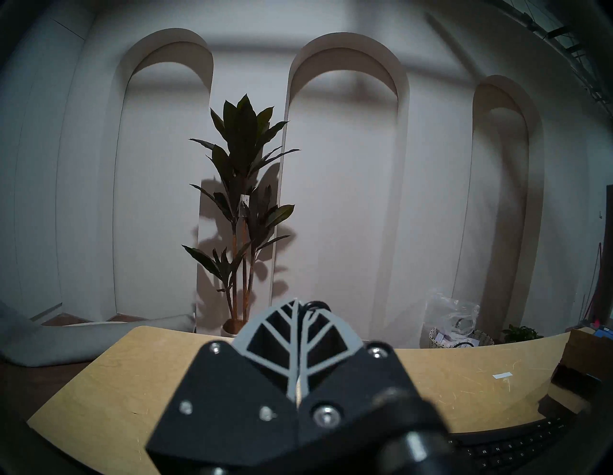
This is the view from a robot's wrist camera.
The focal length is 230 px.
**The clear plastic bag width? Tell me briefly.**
Around 23.2 cm, I'd say.

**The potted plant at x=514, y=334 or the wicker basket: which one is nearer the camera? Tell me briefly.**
The wicker basket is in front.

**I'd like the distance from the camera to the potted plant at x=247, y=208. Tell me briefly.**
Roughly 133.3 cm.

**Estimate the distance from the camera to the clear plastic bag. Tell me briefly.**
128.4 cm or so.

